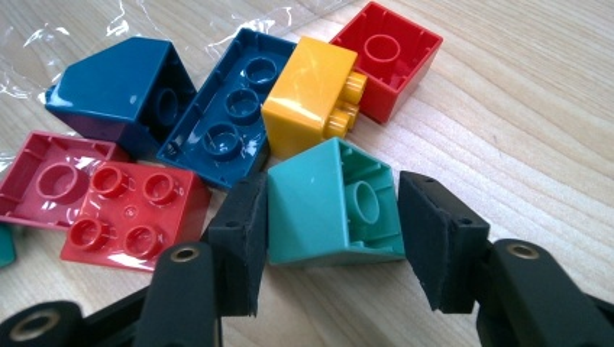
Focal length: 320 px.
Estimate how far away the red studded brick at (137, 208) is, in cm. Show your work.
Physical size ≈ 3.1 cm
Edge pixels: (129, 268), (144, 165)
Size in the image = √((144 − 129)² + (268 − 165)²) = 104 px
Distance = focal length × physical size ÷ size in the image = 320 × 3.1 ÷ 104 = 9.5 cm
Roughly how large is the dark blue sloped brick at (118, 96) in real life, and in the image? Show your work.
Physical size ≈ 3.9 cm
Edge pixels: (90, 137), (158, 40)
Size in the image = √((158 − 90)² + (137 − 40)²) = 118 px
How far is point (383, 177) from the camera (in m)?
0.09
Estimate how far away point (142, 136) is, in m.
0.10
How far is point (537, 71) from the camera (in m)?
0.14
